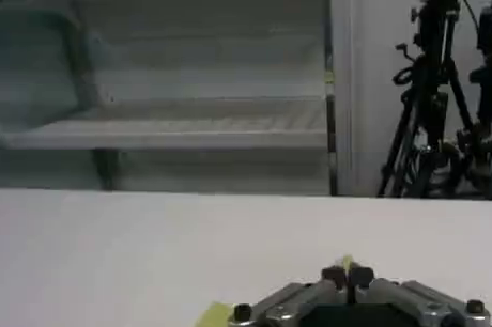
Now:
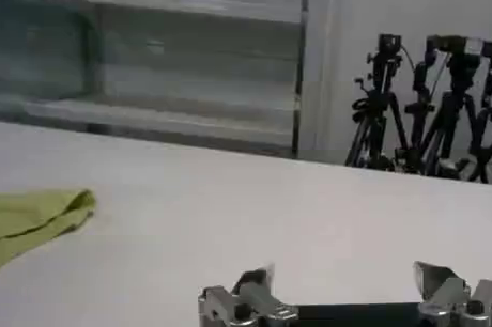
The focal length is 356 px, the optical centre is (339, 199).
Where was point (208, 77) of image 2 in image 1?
[214, 68]
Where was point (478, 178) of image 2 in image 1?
out of view
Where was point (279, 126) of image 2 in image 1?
[308, 121]
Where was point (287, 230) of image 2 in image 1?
out of view
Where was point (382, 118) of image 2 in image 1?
[440, 94]
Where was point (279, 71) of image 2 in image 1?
[298, 48]
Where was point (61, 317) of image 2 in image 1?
out of view
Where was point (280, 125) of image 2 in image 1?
[309, 119]
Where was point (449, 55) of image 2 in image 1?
out of view
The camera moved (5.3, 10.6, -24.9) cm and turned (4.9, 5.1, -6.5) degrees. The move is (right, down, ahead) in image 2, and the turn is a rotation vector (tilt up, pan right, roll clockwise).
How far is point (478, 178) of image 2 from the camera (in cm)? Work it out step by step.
In image 1: out of view, so can't triangulate
Depth by eye ≈ 137.1 cm
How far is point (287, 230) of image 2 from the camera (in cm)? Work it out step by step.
In image 1: out of view, so can't triangulate
Depth by eye ≈ 42.4 cm
